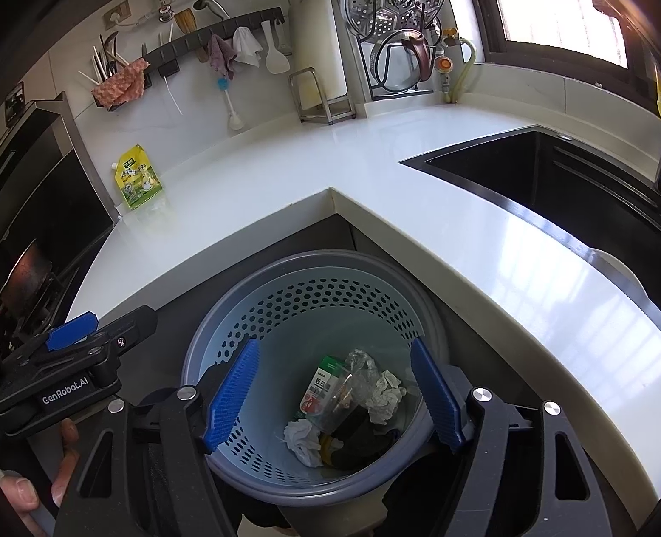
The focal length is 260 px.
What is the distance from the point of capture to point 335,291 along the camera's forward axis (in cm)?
33.6

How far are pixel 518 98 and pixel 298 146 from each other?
22.57 inches

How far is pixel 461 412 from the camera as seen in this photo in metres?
0.063

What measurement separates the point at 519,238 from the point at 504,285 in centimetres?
5.5

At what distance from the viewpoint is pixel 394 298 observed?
0.892 ft

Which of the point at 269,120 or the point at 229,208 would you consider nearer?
the point at 229,208

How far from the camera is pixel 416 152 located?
32.4 centimetres

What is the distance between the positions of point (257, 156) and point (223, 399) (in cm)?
55.3

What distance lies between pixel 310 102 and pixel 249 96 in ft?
0.652

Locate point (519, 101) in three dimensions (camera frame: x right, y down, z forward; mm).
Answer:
(473, -432, 428)

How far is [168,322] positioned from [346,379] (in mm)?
281

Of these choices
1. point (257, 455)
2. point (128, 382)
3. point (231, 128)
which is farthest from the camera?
point (231, 128)

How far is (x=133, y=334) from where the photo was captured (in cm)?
11.1

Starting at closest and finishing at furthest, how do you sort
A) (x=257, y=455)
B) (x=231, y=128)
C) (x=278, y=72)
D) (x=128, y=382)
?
1. (x=257, y=455)
2. (x=128, y=382)
3. (x=278, y=72)
4. (x=231, y=128)

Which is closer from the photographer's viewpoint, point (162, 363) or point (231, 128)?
point (162, 363)

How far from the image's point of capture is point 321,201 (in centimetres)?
29.8

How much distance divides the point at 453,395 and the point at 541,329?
0.276ft

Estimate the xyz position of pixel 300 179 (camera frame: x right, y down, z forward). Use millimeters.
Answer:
(-40, -118, 334)

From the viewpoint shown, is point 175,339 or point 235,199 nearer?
point 175,339

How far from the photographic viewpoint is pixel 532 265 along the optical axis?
0.138m

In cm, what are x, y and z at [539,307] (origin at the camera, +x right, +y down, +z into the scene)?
(12.2, 2.1, 11.5)

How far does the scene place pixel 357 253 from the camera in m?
0.285

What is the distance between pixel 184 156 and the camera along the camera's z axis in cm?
65.9
